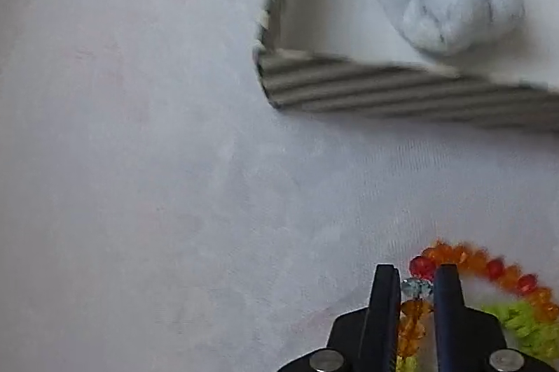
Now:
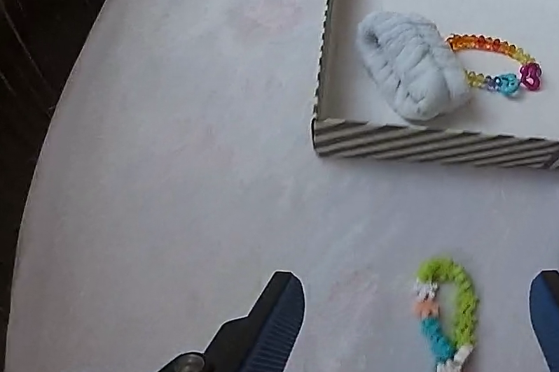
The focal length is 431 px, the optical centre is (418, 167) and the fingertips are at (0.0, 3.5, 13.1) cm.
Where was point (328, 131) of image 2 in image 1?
[284, 72]
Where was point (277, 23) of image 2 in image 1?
out of view
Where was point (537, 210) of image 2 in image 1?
out of view
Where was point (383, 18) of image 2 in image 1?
out of view
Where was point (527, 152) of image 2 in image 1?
out of view
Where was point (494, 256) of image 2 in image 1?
[548, 276]
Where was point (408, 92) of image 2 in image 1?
[426, 7]
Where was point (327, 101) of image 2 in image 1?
[291, 21]
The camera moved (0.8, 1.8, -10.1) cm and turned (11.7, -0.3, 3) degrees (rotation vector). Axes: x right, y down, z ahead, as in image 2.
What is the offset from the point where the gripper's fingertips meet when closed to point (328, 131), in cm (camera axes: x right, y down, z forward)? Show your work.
Match in image 1: (284, 72)
Lens distortion: small
Corrected for the turn = (284, 72) rotated by (-11.7, 0.3, -3) degrees = (287, 168)
Parallax in x = 287 - 328 = -41 px
Pixels from centre = 287 - 418 = -131 px
Depth = (focal length · move right - pixels from centre · move ahead) / parallax = (431 · 0.8 - (-131) · (-10.1)) / (-41) = (344.8 - 1323.1) / (-41) = -978.3 / (-41) = 23.9 cm
Right of the camera = (x - centre x) · depth / focal length = (328 - 418) · 23.9 / 431 = -5.0 cm
Down from the camera = (y - centre y) · depth / focal length = (131 - 167) · 23.9 / 431 = -2.0 cm
Offset = (right, down, depth) - fingertips = (-5.0, -2.0, 23.9) - (0.0, 3.5, 13.1) = (-5.0, -5.5, 10.8) cm
Between the fingers? no
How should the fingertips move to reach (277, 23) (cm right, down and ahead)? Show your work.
Match in image 1: out of view, so can't triangulate
Depth ≈ 30.9 cm
Right of the camera ≈ -10.9 cm
Down from the camera ≈ -11.2 cm
Offset = (right, down, depth) - fingertips = (-10.9, -11.2, 30.9) - (0.0, 3.5, 13.1) = (-10.9, -14.7, 17.8) cm
Between the fingers? no
